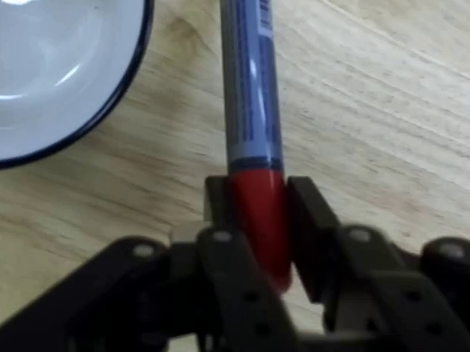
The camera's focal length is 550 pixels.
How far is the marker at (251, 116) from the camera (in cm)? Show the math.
True size ~ 1.7 cm
Opposite edges: (225, 118), (279, 114)
Size in pixels = sqrt((279 - 225)**2 + (118 - 114)**2) = 54 px
Distance from the camera = focal length * true size / size in pixels = 550 * 1.7 / 54 = 17.3 cm
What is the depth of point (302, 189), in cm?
15.7
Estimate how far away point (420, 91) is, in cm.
26.3
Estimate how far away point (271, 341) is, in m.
0.086
